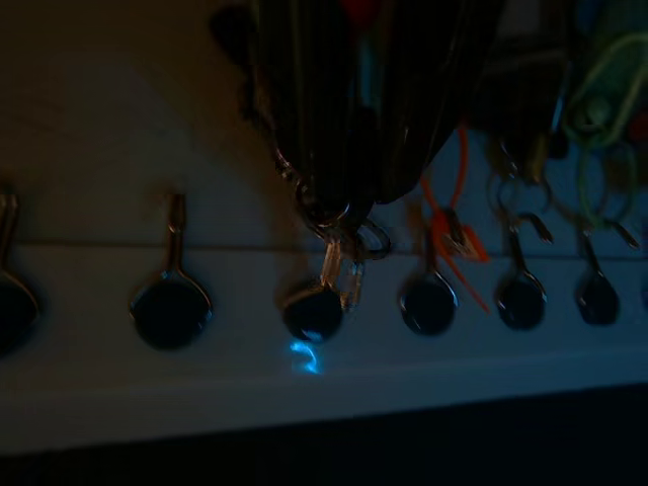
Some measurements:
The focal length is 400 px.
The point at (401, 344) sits 14 cm from the camera.
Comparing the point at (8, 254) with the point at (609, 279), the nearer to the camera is the point at (8, 254).
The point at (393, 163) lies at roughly 8 cm from the camera.
